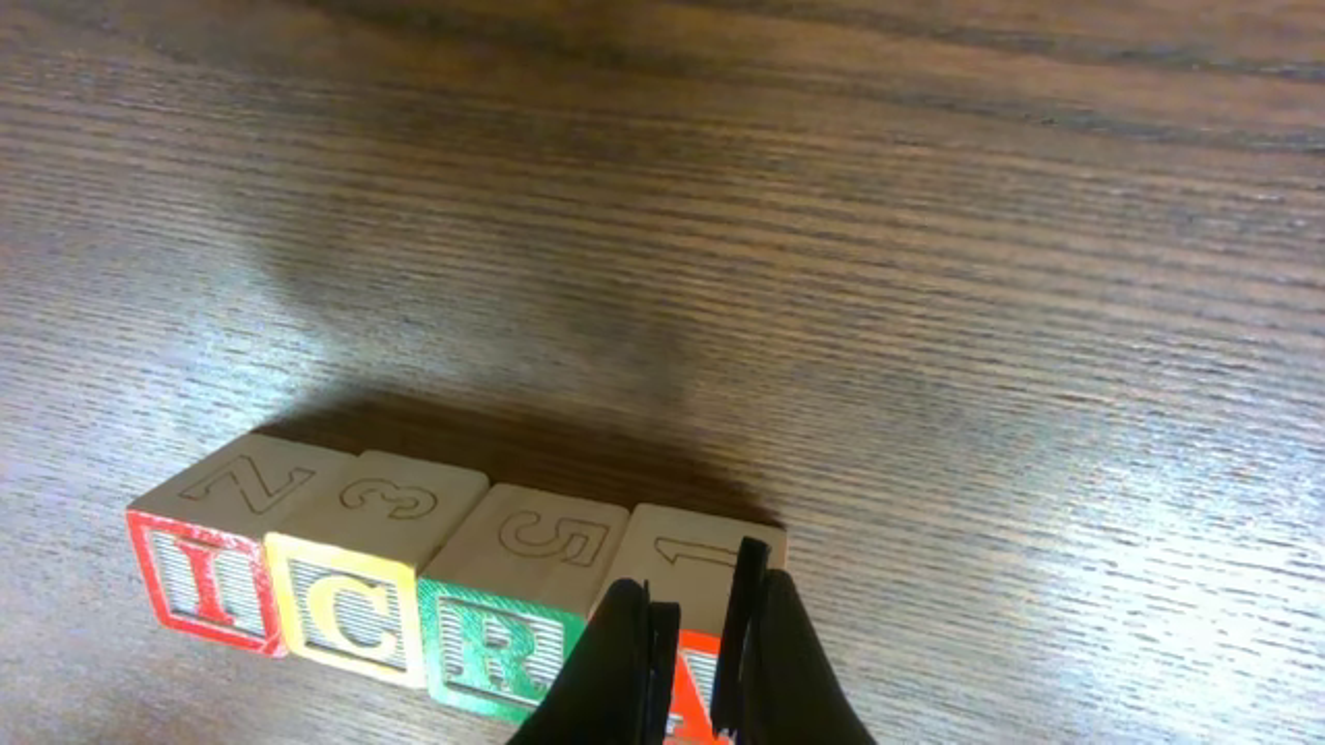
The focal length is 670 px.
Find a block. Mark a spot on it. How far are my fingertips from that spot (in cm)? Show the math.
Where the fingertips would meet: pixel (655, 616), depth ≈ 9.5 cm
Block: pixel (199, 520), depth ≈ 12.1 cm
Ahead = object depth - fingertip depth = 12.1 - 9.5 = 2.6 cm
Right of the fingertips ≈ -8.3 cm
Down from the fingertips ≈ -0.7 cm
Straight-line distance = √(ahead² + right² + down²) = √(2.6² + (-8.3)² + (-0.7)²) = 8.7 cm
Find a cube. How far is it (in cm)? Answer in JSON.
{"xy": [512, 578], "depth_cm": 11.4}
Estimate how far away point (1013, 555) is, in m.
0.120
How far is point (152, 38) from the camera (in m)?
0.120
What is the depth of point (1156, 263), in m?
0.097
